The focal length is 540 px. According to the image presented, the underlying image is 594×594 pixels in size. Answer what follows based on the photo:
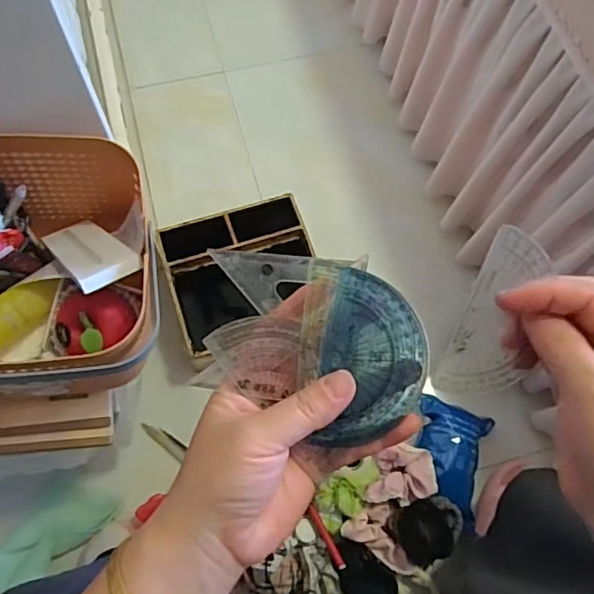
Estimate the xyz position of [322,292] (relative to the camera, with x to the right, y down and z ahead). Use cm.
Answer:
(1.3, -0.2, 28.1)

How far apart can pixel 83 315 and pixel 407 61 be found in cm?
70.8

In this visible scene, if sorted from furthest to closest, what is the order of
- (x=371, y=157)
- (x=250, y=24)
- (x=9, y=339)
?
(x=250, y=24)
(x=371, y=157)
(x=9, y=339)

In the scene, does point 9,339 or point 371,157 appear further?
point 371,157

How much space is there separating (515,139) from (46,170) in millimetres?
573

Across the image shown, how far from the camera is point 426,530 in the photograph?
672 mm

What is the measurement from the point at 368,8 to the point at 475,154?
0.41 meters

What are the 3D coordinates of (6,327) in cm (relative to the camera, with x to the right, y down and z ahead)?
(-29.5, 3.1, 54.3)

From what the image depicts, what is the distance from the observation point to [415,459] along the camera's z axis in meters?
0.72

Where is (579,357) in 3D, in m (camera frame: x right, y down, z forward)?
(0.131, 0.028, 0.255)

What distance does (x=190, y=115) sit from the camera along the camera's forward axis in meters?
0.99

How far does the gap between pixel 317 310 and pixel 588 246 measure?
0.47m

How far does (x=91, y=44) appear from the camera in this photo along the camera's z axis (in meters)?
0.83

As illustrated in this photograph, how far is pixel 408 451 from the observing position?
718 mm

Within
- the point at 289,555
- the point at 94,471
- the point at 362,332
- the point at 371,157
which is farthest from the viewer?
the point at 371,157

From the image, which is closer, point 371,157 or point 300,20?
point 371,157

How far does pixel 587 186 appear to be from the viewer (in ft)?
2.02

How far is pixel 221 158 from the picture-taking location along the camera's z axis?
962 mm

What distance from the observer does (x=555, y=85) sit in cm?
62.7

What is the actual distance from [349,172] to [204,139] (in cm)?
26.5

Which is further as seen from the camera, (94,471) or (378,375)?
(94,471)

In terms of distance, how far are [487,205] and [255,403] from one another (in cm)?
63.2

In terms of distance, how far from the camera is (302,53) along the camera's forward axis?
107.1 cm
